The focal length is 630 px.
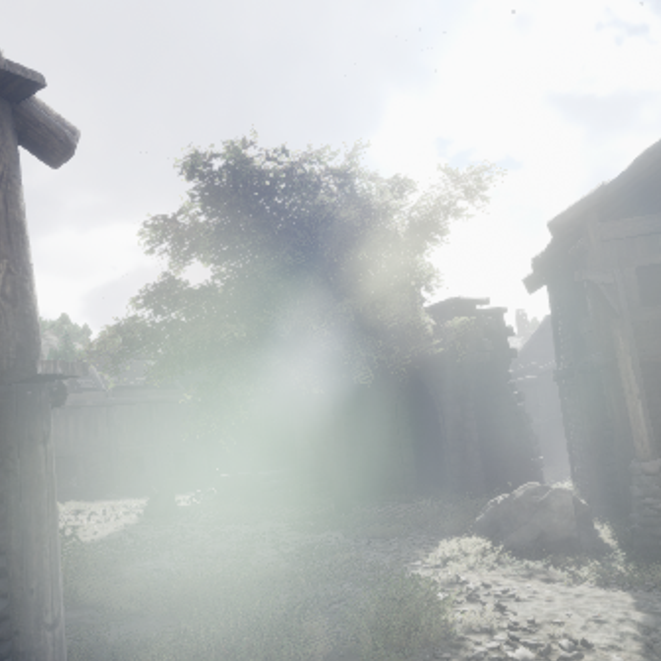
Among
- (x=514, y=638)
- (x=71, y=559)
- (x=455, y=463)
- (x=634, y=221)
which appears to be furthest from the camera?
(x=455, y=463)

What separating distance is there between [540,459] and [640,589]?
14.3 m

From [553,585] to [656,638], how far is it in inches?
92.6

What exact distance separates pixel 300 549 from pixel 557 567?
17.3ft

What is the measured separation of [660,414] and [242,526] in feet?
36.1

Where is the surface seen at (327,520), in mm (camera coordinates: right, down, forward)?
(-37, 4822, 16205)

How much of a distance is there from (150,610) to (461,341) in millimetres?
13823

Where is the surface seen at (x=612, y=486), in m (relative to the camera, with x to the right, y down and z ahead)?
(6.88, 3.79, 15.15)

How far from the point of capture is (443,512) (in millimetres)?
15683

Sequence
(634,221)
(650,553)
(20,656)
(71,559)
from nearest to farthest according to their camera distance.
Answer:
(20,656)
(650,553)
(71,559)
(634,221)

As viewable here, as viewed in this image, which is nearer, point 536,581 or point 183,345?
point 536,581

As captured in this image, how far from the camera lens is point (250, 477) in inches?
964

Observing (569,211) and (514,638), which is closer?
(514,638)

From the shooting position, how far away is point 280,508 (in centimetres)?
2061

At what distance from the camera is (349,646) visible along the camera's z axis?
719 centimetres

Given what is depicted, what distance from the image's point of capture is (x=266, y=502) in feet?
73.7

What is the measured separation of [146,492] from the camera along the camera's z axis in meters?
32.3

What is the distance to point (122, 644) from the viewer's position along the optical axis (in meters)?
8.17

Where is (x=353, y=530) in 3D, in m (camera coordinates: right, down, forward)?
(0.56, 4.64, 14.80)

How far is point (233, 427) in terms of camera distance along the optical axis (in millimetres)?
43722

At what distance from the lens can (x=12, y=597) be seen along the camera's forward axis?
5.67 metres

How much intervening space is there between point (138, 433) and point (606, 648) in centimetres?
3223

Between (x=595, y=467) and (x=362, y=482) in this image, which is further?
(x=362, y=482)
